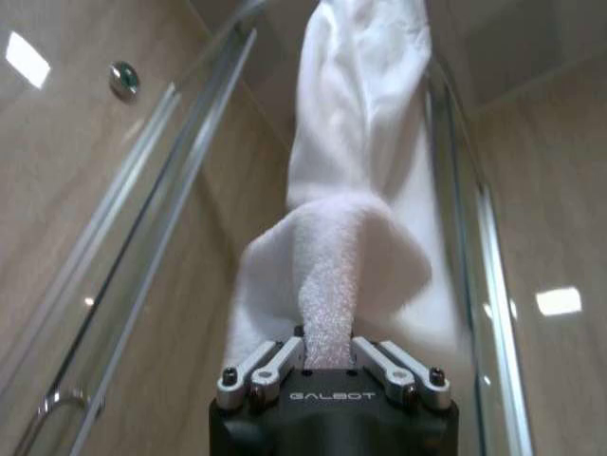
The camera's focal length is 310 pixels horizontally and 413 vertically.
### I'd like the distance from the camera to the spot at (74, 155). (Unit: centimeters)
approximately 87.8 centimeters

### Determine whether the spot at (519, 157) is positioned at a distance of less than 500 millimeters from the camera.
no

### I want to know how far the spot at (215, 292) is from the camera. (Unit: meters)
approximately 1.171 meters

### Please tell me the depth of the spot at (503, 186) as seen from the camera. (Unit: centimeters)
approximately 108.1 centimeters

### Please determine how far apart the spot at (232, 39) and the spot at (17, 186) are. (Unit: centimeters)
approximately 62.2 centimeters

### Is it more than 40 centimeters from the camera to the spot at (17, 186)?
yes

